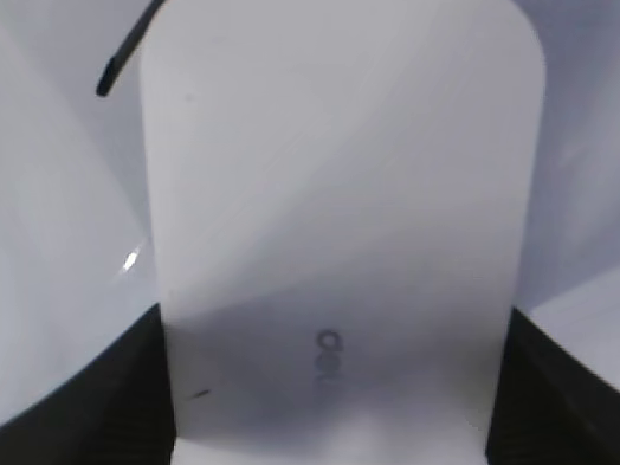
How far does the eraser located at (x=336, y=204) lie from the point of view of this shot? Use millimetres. 91 millimetres
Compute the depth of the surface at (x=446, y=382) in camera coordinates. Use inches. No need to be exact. 4 inches
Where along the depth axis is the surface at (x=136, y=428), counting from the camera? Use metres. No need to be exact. 0.09 metres
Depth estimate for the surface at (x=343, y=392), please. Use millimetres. 104 millimetres
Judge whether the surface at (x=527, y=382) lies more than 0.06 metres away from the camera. yes
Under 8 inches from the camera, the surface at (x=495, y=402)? yes
